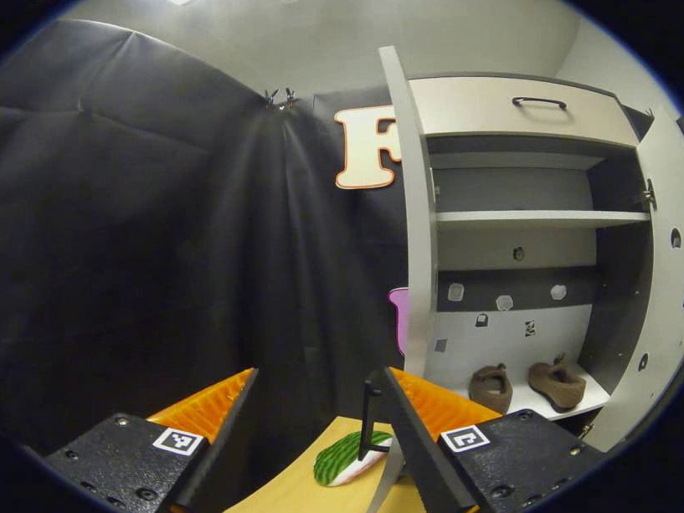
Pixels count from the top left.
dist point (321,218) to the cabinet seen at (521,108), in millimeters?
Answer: 565 mm.
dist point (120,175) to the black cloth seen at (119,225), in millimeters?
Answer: 98 mm.
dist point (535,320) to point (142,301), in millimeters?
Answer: 866 mm.
